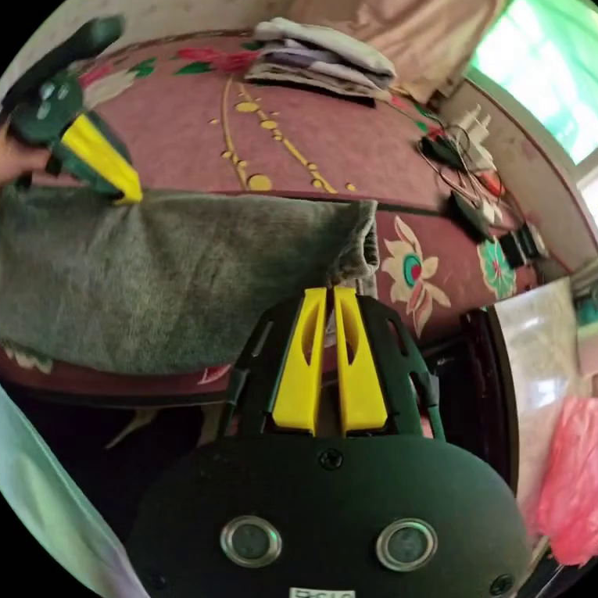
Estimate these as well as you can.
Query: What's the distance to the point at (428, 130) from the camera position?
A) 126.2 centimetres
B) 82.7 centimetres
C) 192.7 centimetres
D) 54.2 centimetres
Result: D)
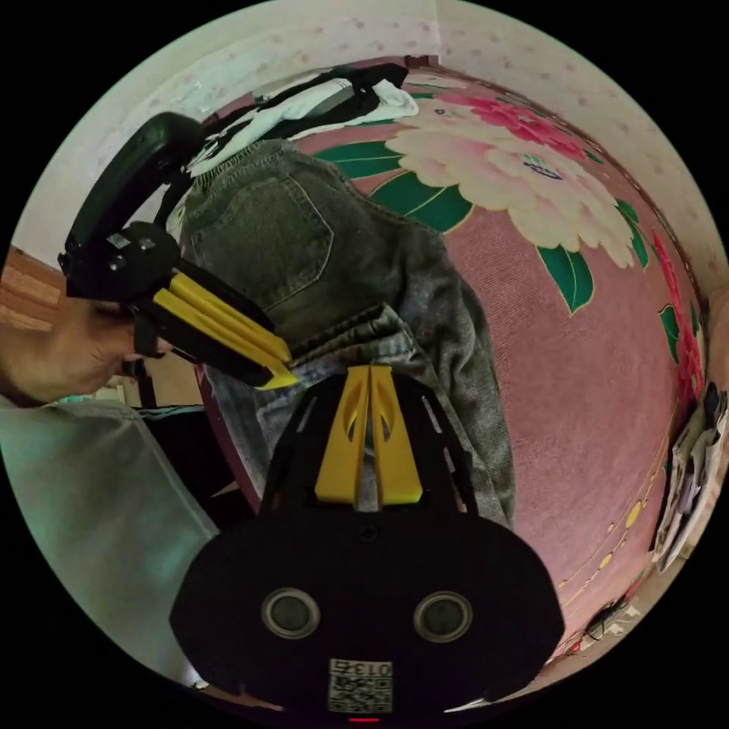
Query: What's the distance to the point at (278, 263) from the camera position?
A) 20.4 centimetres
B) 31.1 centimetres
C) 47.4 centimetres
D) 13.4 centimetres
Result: A)
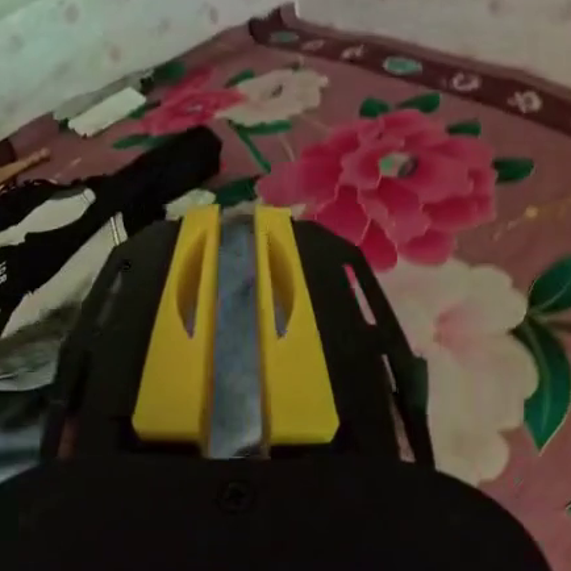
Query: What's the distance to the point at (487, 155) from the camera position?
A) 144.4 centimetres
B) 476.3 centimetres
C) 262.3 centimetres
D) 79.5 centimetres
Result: D)
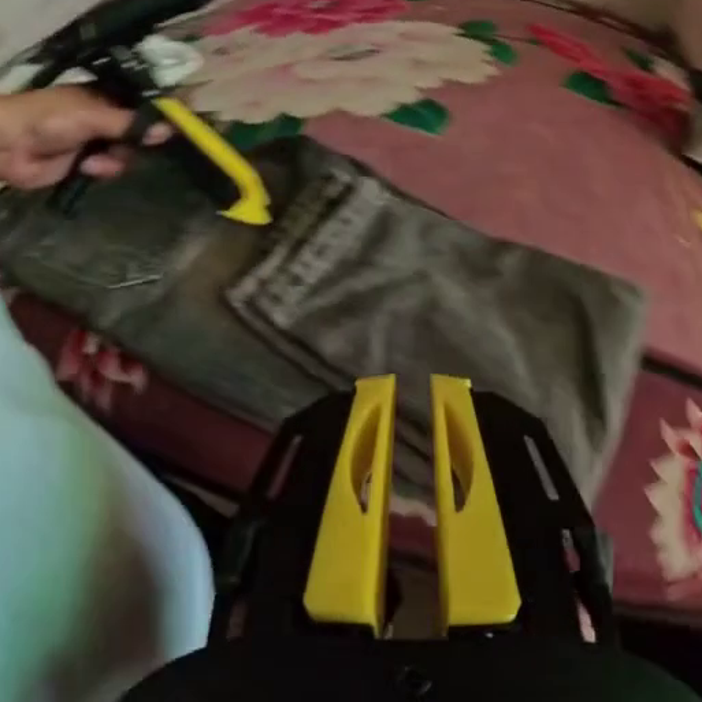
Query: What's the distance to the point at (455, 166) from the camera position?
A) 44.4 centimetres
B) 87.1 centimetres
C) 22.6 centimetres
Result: A)
